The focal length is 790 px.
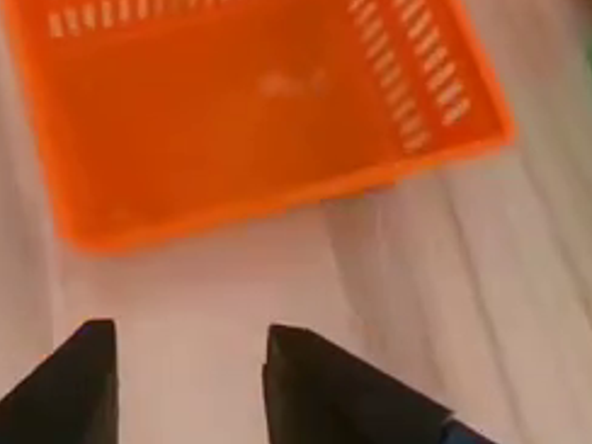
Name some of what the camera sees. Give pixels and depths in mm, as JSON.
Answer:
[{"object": "basket", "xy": [241, 49], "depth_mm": 325}]

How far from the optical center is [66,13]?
28.2cm

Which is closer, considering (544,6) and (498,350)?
(498,350)

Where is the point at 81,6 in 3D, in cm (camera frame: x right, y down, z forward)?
(-7.9, -8.0, 28.1)

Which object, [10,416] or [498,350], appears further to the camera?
[498,350]

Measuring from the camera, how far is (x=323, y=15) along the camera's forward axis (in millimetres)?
337

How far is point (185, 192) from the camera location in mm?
302

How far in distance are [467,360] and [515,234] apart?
2.16 inches

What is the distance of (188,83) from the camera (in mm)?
315

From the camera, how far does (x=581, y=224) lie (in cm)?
34.0

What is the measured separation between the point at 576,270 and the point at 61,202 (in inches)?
7.93

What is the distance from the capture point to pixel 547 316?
12.81 inches

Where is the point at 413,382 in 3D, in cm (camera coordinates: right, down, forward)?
(4.1, 5.9, 30.5)

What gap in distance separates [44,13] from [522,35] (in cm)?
20.2

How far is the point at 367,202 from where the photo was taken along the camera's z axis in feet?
1.050

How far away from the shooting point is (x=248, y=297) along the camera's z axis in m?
0.298

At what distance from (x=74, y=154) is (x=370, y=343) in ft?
0.434

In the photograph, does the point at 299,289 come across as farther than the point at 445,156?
Yes
